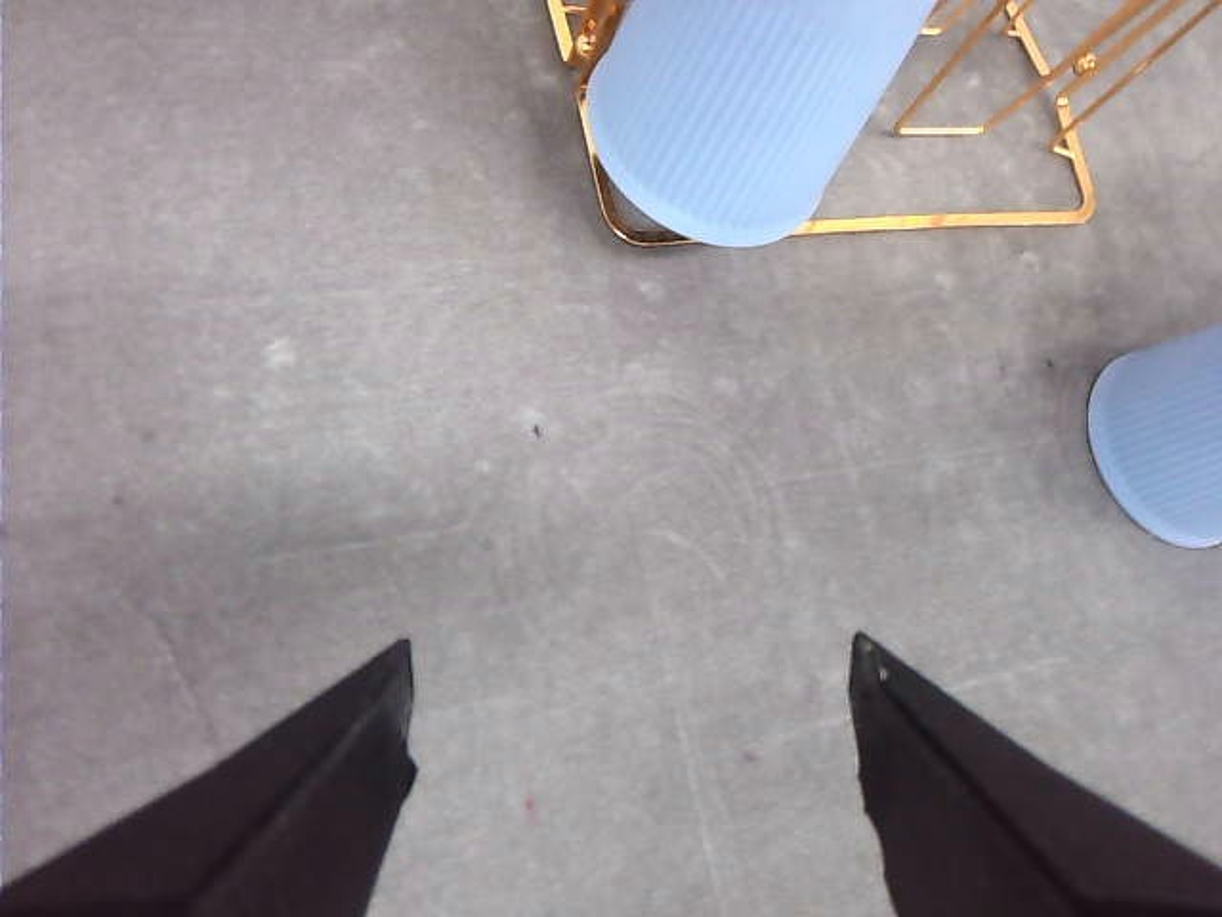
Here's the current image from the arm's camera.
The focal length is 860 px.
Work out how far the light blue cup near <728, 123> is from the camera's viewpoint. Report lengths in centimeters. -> 24.1
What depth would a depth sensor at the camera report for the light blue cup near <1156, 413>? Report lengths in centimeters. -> 33.1
